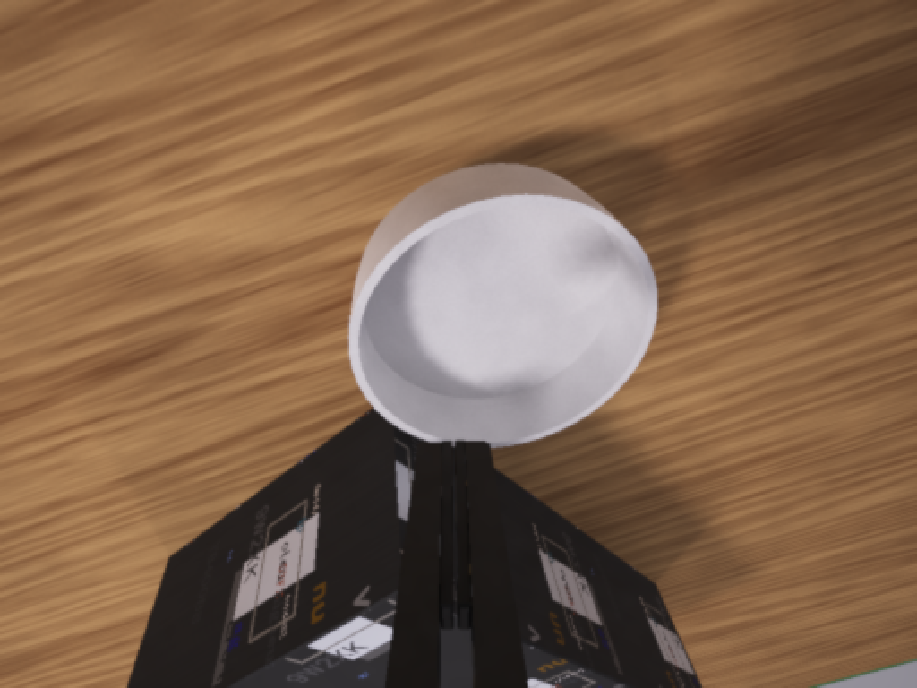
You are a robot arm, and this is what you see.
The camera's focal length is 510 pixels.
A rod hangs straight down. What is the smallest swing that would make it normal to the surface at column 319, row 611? 90°.
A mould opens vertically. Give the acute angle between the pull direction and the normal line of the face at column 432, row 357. 0°.
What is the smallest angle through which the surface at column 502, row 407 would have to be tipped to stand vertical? 4°.
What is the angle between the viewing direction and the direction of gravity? 39°.
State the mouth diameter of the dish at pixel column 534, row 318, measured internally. 8.8 centimeters.
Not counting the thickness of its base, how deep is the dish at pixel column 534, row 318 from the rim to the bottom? 2.2 centimeters.
